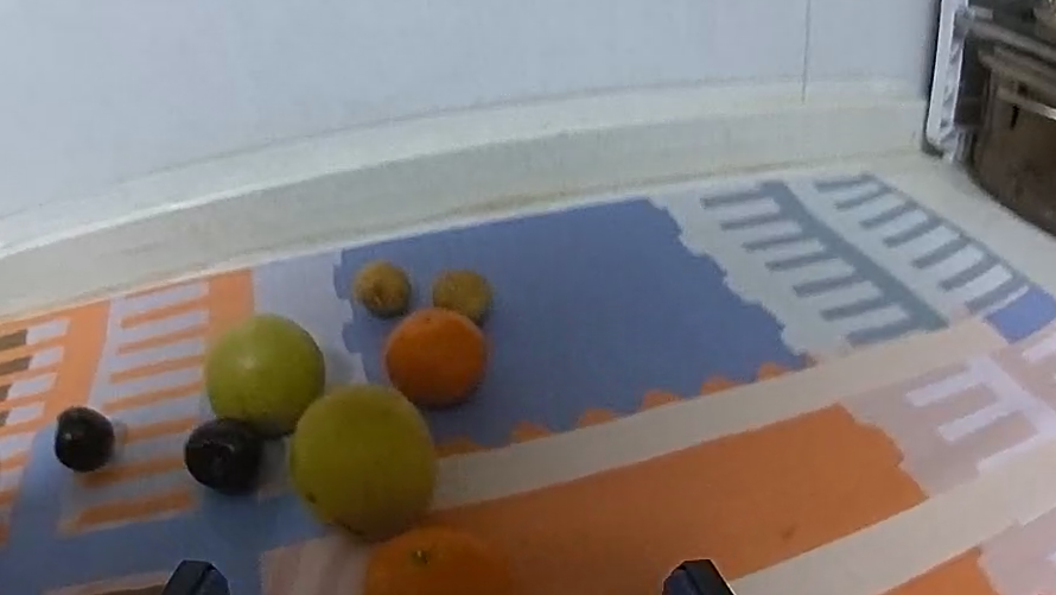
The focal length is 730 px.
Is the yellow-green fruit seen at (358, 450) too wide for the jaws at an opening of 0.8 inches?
yes

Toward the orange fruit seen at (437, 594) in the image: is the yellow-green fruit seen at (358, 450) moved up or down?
down

